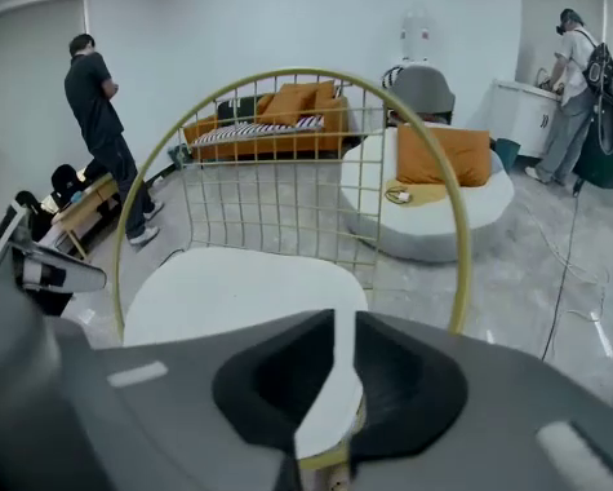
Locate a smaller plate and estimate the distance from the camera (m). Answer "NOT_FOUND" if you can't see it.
NOT_FOUND

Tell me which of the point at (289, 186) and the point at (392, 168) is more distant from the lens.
The point at (289, 186)

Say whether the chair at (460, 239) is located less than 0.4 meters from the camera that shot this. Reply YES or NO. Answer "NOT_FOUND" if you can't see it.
YES

